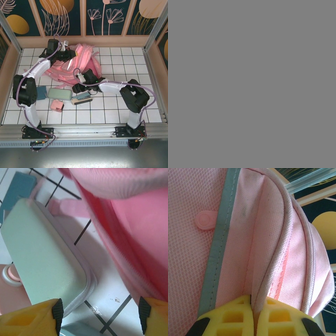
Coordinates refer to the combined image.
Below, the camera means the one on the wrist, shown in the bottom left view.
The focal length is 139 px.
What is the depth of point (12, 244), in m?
0.184
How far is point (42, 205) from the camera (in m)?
0.201
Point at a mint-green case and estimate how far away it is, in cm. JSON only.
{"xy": [42, 259], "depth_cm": 15.1}
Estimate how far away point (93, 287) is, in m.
0.148
